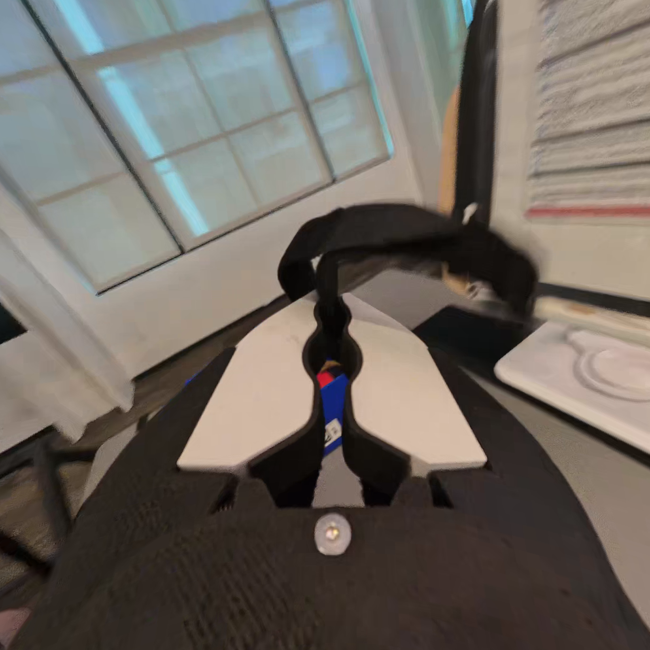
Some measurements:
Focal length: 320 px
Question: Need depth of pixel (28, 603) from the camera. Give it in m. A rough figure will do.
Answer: roughly 1.4 meters

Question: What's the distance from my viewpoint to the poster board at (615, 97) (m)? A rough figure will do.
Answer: roughly 0.2 meters

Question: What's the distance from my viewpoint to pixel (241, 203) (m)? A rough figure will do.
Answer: roughly 2.8 meters

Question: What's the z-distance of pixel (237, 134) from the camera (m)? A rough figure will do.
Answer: roughly 2.6 meters

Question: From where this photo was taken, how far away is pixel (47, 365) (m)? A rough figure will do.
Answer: roughly 2.3 meters

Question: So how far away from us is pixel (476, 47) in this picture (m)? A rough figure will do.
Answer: roughly 0.3 meters

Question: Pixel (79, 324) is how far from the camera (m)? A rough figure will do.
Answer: roughly 2.4 meters

